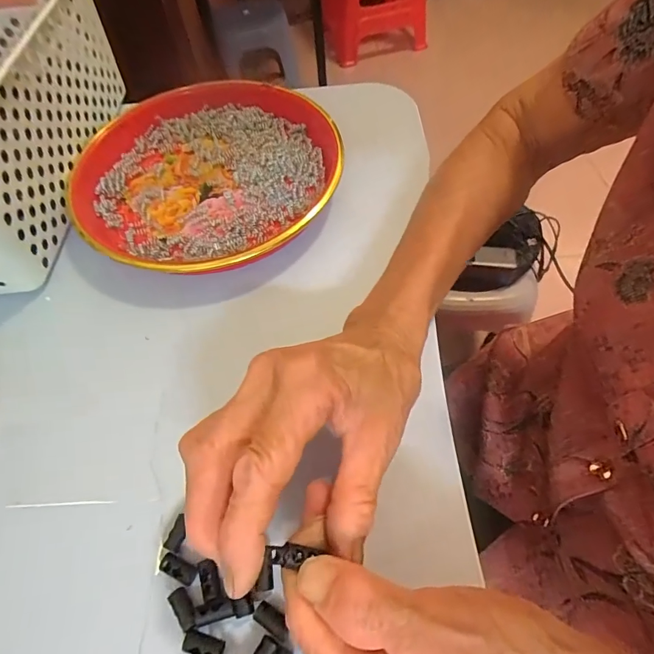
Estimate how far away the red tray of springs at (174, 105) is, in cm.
35.0
